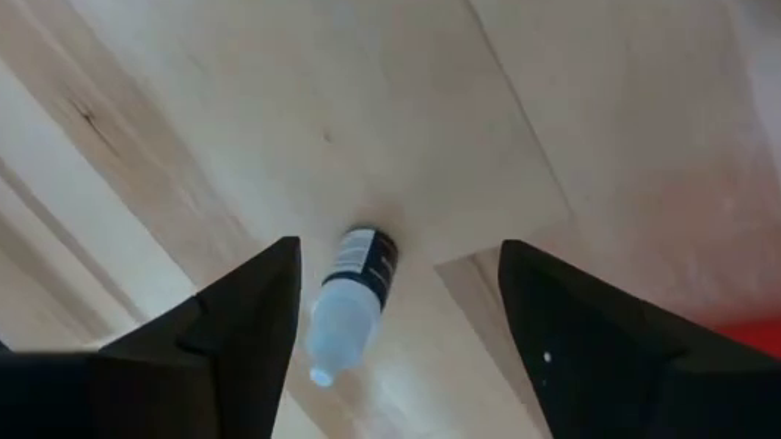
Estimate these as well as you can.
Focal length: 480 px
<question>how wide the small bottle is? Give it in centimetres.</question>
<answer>1.7</answer>
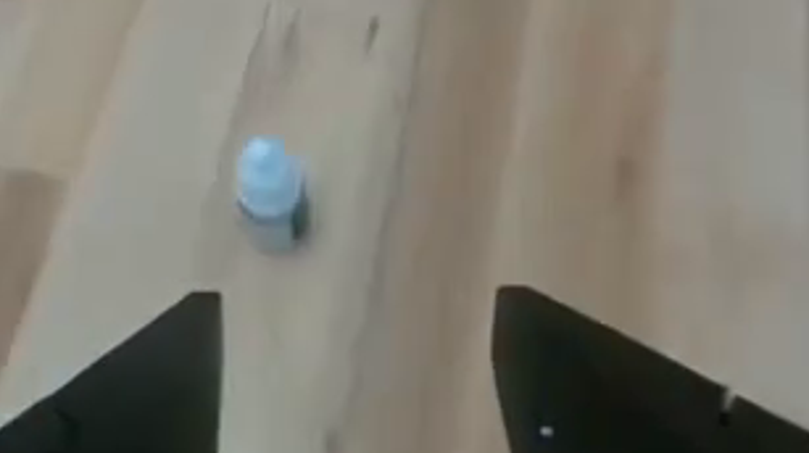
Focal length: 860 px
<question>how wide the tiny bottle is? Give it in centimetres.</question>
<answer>1.9</answer>
